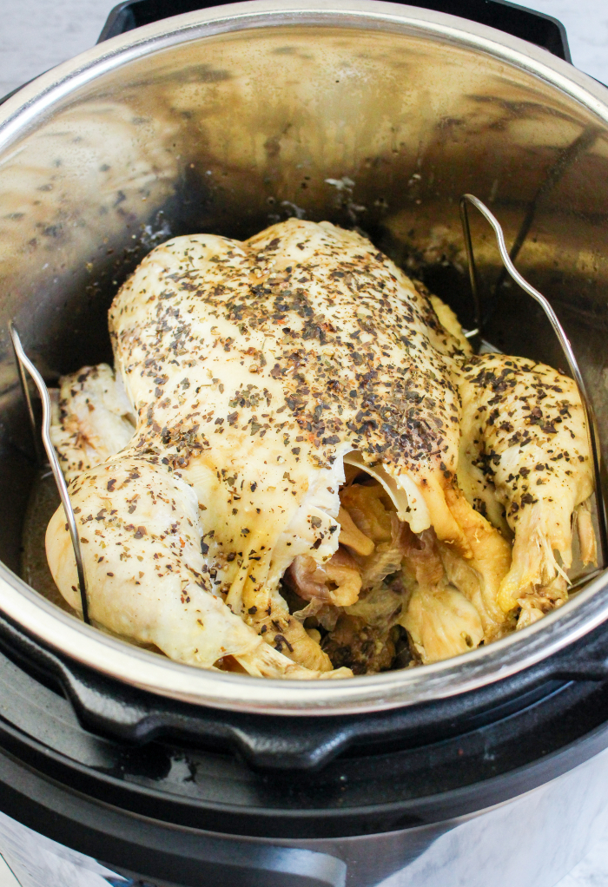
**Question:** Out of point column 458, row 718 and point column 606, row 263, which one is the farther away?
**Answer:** Point column 606, row 263.

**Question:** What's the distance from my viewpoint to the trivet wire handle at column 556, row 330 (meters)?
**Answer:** Around 0.44m.

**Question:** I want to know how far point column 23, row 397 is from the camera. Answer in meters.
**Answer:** Around 0.48m.

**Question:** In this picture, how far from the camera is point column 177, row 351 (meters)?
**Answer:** Around 0.43m.

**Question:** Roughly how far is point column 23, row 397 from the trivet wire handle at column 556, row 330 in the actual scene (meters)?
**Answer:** Around 0.21m.

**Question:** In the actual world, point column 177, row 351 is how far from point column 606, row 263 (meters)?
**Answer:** Around 0.16m.

